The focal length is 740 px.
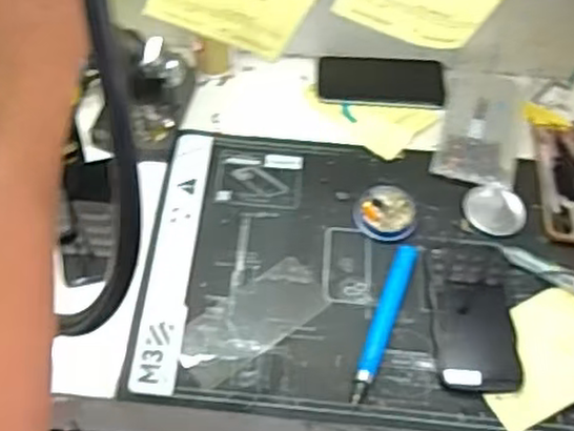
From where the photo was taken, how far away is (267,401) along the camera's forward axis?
714 millimetres

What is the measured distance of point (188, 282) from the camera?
77.4 centimetres

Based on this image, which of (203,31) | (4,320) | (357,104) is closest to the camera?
(4,320)

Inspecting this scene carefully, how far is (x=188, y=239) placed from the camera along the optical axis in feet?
2.63

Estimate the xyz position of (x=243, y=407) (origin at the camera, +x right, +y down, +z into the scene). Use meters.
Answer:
(-0.042, 0.184, 0.713)

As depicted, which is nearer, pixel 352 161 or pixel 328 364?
pixel 328 364

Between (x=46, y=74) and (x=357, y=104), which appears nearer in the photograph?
(x=46, y=74)

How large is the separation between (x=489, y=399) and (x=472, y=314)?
0.09 metres

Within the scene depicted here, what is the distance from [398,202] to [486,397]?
0.738 ft

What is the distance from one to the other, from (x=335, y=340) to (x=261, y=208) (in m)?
0.17

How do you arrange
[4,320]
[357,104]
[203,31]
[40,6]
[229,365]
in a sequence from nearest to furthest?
[4,320]
[40,6]
[203,31]
[229,365]
[357,104]

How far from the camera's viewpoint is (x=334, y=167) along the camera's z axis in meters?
0.86

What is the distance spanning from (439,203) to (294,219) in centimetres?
16.5

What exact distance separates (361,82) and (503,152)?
0.650 ft

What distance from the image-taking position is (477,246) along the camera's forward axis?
799 millimetres

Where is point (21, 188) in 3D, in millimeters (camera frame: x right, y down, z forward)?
(-146, -15, 401)

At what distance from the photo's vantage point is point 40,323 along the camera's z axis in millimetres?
401

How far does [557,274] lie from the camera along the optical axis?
78.1 cm

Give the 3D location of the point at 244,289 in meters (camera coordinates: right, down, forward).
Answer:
(-0.045, 0.077, 0.774)

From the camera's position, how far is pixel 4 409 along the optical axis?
0.36 meters

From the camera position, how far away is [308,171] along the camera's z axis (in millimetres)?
856

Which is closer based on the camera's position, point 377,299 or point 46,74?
point 46,74

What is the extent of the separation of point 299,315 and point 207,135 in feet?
0.84
